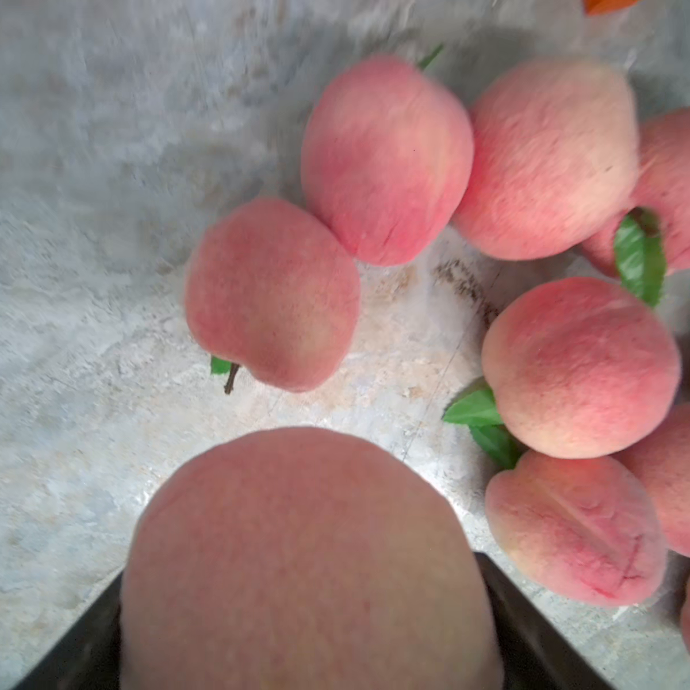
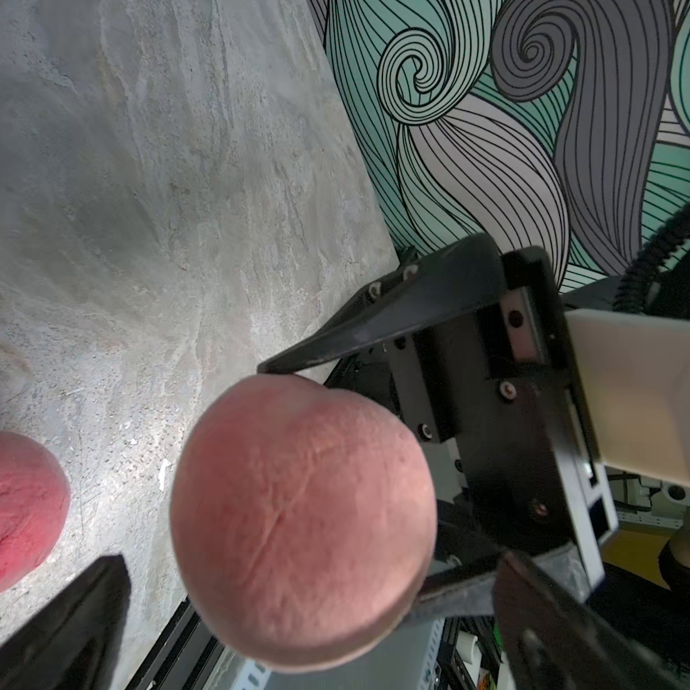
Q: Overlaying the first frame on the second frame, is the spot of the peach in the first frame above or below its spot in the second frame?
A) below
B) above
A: B
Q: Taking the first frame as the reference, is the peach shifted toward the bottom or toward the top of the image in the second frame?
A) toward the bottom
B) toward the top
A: A
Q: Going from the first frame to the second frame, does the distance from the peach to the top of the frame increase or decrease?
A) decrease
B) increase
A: B
